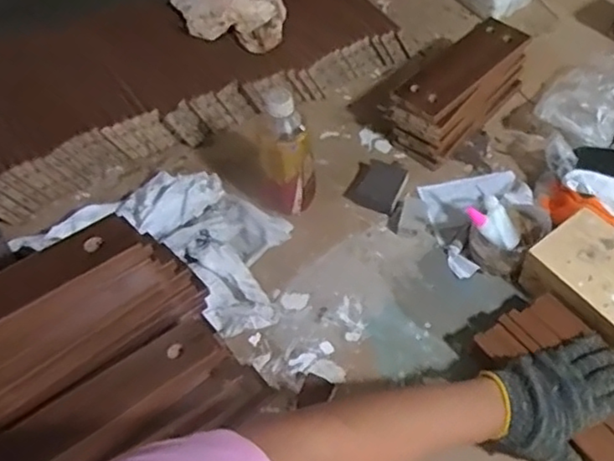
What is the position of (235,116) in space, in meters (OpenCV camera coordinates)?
(-0.101, -0.171, 0.964)

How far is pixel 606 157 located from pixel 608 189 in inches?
3.43

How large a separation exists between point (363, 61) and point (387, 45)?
4.7 centimetres

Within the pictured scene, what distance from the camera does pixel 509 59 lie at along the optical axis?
2.957ft

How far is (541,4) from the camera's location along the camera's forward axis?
107.9 centimetres

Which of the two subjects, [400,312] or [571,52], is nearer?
[400,312]

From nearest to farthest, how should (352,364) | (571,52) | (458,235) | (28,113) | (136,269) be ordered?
(136,269)
(352,364)
(458,235)
(571,52)
(28,113)

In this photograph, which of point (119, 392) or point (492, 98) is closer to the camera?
point (119, 392)

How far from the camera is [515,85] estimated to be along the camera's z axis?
38.13 inches

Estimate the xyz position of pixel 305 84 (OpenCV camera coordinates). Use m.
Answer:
(0.002, -0.217, 0.944)

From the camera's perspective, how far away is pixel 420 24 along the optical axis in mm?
1111

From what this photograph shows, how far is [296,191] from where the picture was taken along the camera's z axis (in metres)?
0.828

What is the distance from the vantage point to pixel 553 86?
0.940m

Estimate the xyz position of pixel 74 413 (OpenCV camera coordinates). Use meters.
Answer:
(-0.189, 0.152, 0.563)

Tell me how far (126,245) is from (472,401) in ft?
1.081

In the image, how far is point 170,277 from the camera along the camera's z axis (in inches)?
23.96

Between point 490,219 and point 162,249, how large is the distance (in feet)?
1.276

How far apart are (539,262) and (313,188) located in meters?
0.320

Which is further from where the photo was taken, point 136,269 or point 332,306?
point 332,306

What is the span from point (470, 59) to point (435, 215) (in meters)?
0.232

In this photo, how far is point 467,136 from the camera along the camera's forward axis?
908mm

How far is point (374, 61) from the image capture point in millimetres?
1002

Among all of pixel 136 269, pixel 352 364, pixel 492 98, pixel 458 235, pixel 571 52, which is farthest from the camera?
pixel 571 52
